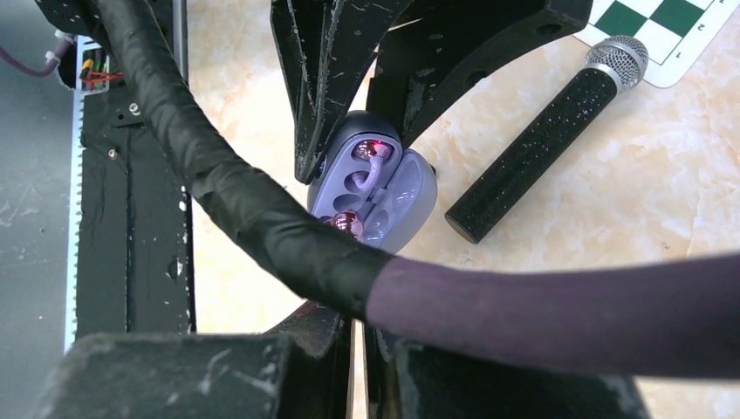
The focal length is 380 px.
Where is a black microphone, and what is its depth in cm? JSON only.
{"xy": [541, 148], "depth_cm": 32.4}
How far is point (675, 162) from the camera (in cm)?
34.4
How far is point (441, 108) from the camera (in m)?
0.157
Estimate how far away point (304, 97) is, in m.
0.165
